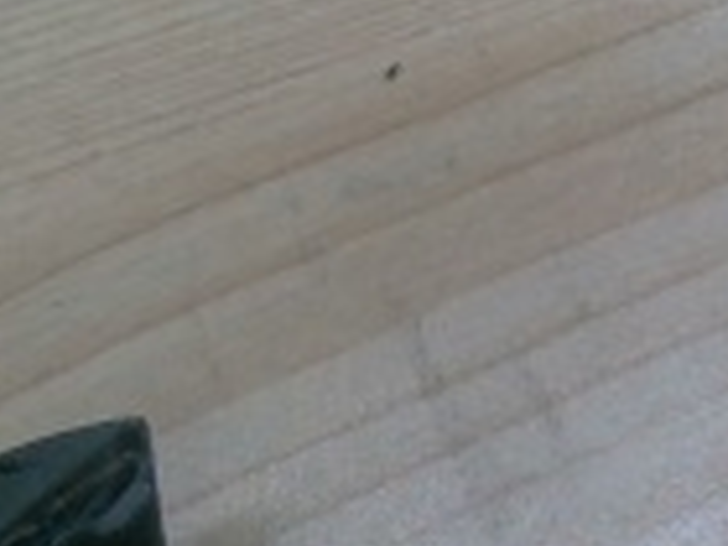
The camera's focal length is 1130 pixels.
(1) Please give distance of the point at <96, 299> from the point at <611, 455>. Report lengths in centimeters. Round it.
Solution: About 5 centimeters
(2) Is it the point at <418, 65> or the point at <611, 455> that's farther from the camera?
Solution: The point at <418, 65>
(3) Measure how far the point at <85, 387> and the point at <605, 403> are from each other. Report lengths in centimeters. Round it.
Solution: About 5 centimeters
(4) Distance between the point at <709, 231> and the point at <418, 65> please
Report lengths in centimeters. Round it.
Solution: About 4 centimeters
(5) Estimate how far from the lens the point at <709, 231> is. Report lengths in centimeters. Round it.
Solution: About 11 centimeters
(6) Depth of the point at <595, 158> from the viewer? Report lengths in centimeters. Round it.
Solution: About 12 centimeters
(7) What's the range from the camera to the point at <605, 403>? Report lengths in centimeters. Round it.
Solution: About 11 centimeters
